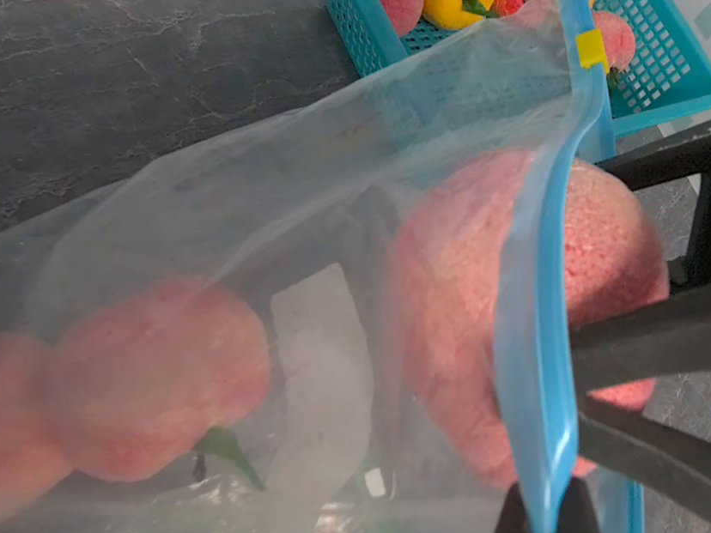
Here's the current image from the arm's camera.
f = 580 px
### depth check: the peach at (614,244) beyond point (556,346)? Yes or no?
yes

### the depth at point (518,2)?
517 millimeters

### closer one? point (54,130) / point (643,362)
point (643,362)

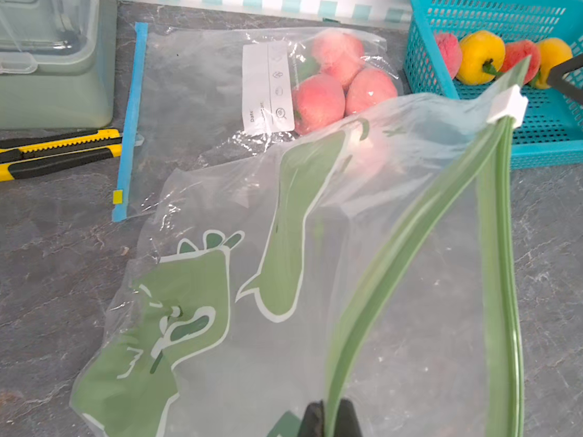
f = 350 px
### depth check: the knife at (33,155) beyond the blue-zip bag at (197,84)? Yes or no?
no

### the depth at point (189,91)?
453 millimeters

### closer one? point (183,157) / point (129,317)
point (129,317)

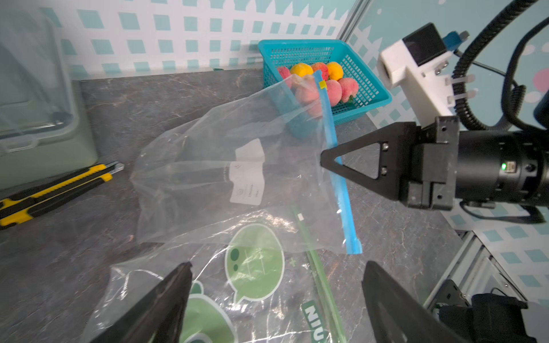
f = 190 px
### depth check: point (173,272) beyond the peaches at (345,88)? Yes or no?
no

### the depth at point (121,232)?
300 millimeters

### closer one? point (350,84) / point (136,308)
point (136,308)

